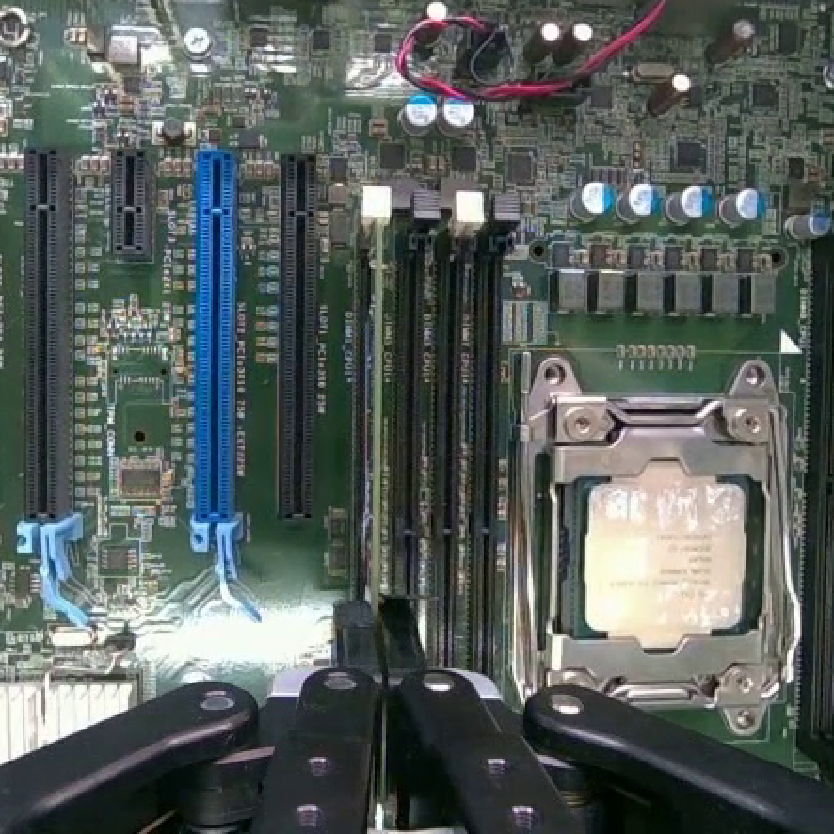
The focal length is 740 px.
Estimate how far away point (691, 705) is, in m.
0.196
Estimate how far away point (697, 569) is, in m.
0.193
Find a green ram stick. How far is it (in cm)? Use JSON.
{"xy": [379, 401], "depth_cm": 18.5}
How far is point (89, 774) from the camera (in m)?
0.081
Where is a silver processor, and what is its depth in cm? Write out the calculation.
Position in the image: (663, 563)
Opposite edges: (665, 464), (665, 648)
Apparent size = 648 − 464 = 184 px
Actual size ≈ 4.9 cm
Depth = focal length × actual size / apparent size = 740 × 4.9 / 184 = 19.7 cm
